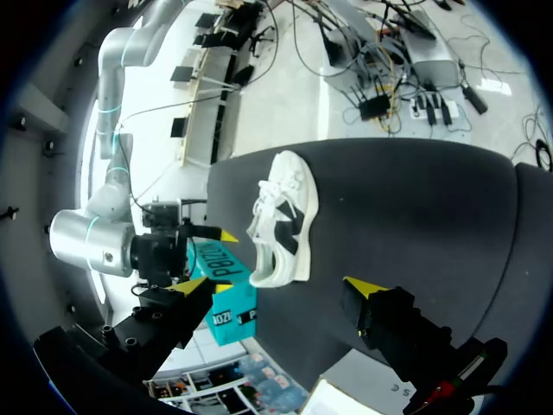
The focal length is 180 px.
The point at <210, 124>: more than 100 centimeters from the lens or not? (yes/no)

Yes

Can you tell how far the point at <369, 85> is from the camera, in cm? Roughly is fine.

Approx. 77 centimeters

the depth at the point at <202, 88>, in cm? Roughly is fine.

Approx. 264 centimeters

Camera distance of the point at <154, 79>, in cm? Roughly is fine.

Approx. 209 centimeters

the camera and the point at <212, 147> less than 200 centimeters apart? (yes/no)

No

